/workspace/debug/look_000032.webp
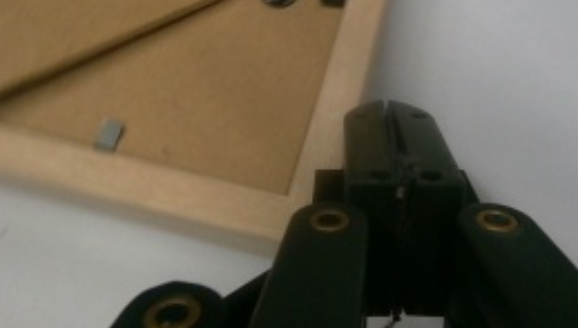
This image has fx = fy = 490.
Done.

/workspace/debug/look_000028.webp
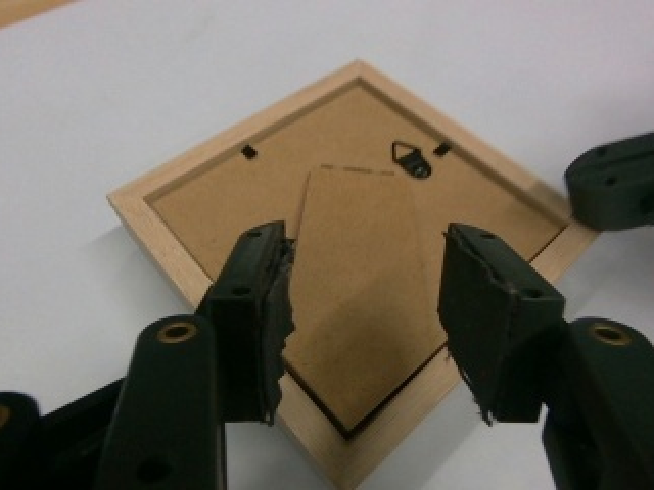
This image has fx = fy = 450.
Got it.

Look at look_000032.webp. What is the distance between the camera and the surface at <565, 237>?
~118 mm
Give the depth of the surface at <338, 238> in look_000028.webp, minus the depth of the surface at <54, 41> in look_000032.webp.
24 mm
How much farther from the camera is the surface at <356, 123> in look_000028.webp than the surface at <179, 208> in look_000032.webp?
76 mm
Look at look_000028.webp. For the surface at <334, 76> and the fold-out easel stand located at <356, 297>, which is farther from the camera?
The surface at <334, 76>
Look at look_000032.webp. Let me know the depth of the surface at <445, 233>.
~72 mm
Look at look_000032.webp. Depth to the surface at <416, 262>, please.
~74 mm
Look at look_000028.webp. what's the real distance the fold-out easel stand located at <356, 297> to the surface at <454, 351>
~41 mm
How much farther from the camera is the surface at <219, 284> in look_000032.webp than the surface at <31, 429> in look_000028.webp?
67 mm
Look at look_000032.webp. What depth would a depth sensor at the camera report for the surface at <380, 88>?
~138 mm
